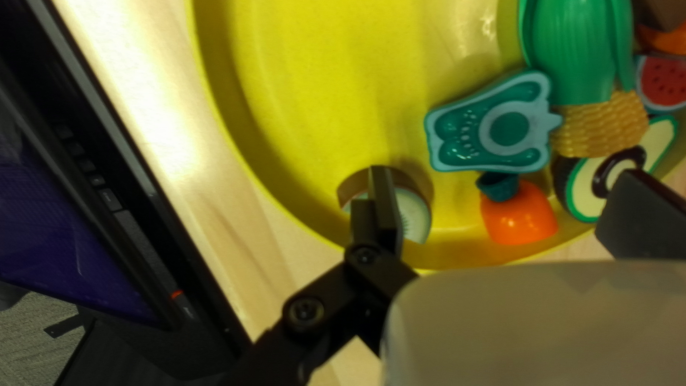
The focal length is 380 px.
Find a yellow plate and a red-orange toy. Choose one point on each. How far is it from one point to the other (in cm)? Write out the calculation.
Yellow plate: at (329, 71), depth: about 17.2 cm
Red-orange toy: at (520, 221), depth: about 18.7 cm
Gap across the image: about 11.6 cm
Depth gap = 18.7 - 17.2 = 1.5 cm
Distance = sqrt(gap across the image^2 + depth gap^2) = sqrt(11.6^2 + 1.5^2) = 11.7 cm
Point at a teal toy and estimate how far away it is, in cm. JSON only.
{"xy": [487, 130], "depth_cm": 17.2}
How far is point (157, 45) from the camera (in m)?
0.160
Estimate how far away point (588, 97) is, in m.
0.157
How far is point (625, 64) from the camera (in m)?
0.152
